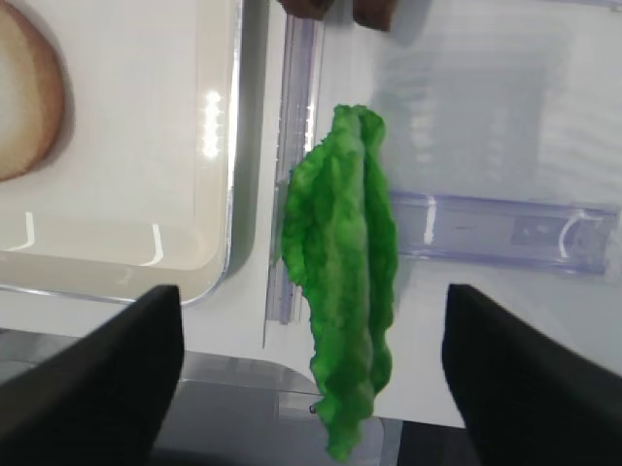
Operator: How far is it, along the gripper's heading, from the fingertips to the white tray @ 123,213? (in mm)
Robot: 128
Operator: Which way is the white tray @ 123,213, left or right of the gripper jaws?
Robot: left
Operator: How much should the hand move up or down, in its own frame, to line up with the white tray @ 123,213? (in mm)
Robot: down: 21
